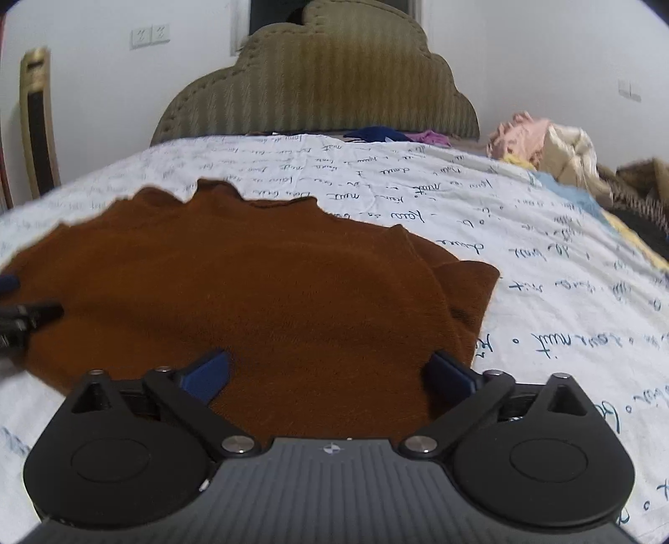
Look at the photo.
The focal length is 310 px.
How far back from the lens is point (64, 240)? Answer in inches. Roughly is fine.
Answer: 9 inches.
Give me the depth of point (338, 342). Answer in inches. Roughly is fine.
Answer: 6 inches.
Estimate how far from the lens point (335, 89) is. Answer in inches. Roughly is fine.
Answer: 51 inches.
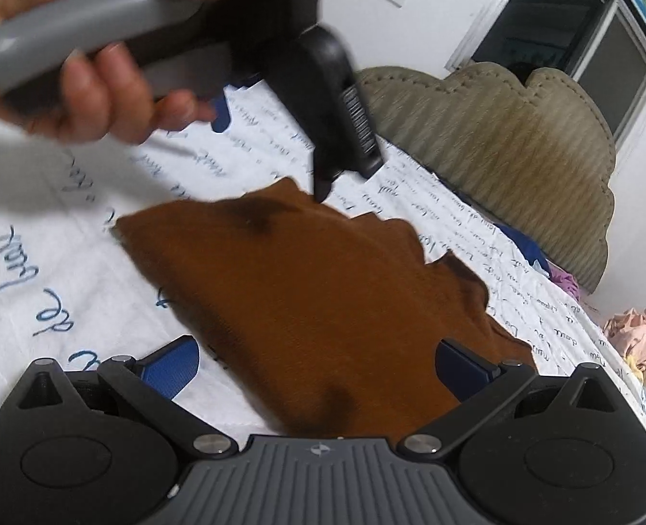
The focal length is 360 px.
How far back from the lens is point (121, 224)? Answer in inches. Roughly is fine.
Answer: 7 inches.
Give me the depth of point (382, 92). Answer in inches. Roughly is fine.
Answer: 46 inches.
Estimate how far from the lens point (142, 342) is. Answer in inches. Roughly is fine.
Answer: 5 inches.
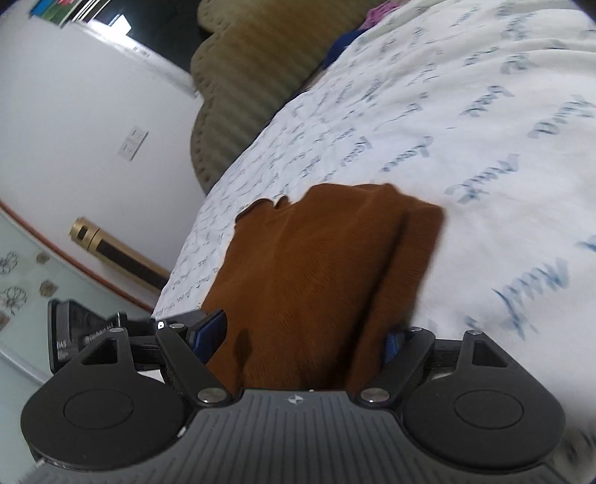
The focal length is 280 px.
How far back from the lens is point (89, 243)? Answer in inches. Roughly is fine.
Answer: 40 inches.
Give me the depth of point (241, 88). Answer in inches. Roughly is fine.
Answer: 45 inches.
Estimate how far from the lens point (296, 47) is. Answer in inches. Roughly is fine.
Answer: 45 inches.
